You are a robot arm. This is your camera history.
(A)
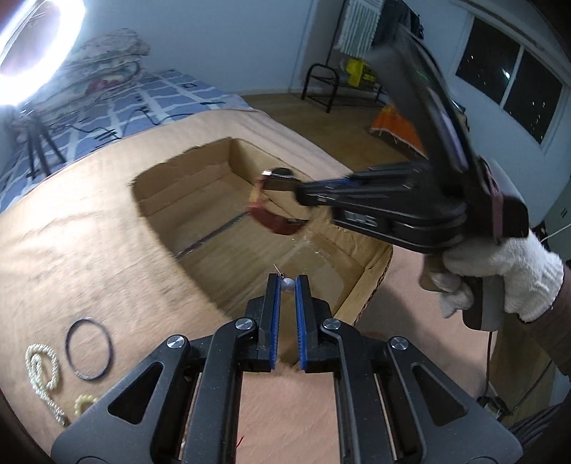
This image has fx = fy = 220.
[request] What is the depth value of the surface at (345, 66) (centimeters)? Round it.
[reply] approx. 171 cm
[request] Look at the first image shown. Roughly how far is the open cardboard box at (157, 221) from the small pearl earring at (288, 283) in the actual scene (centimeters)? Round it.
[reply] approx. 21 cm
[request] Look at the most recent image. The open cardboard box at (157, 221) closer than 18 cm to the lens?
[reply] no
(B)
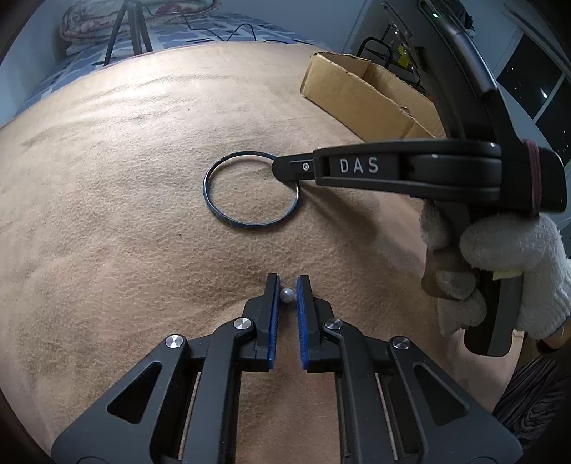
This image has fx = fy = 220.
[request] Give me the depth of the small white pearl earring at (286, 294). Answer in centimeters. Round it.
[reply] approx. 12 cm
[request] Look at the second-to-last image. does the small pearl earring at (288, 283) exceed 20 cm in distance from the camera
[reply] no
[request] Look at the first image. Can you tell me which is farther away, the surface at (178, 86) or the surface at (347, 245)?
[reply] the surface at (178, 86)
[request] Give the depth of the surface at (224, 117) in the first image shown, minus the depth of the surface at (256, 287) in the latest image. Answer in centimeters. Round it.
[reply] 35 cm
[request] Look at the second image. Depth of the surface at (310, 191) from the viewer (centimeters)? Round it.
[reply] approx. 17 cm
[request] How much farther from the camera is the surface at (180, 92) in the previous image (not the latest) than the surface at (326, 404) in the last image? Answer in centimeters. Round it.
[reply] 56 cm
